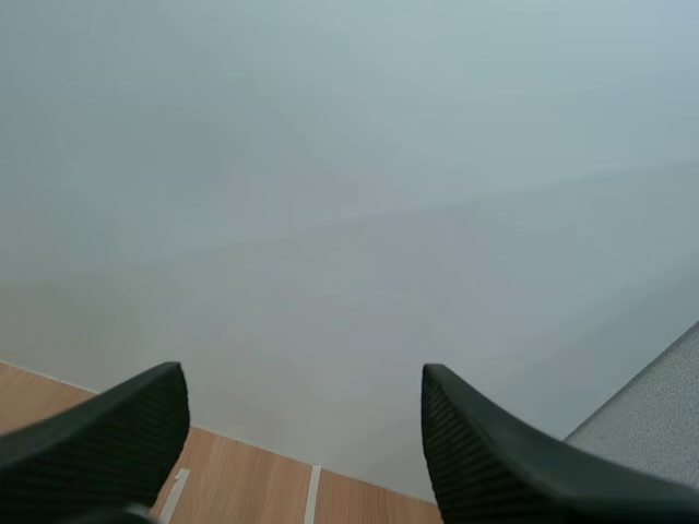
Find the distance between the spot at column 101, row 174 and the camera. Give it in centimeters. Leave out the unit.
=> 37.2
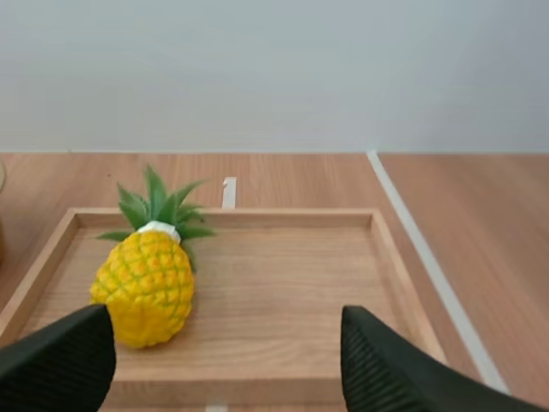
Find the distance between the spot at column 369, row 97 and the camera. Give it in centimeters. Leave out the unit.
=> 45.4
